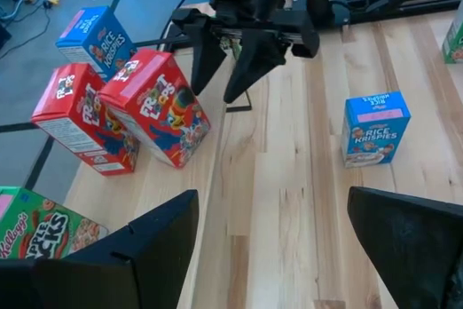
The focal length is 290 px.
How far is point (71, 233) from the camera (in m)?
0.279
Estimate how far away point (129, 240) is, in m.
0.066
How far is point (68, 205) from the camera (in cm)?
35.5
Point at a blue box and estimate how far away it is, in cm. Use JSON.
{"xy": [378, 114], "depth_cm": 36.5}
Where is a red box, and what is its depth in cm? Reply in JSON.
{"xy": [72, 114], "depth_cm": 27.4}
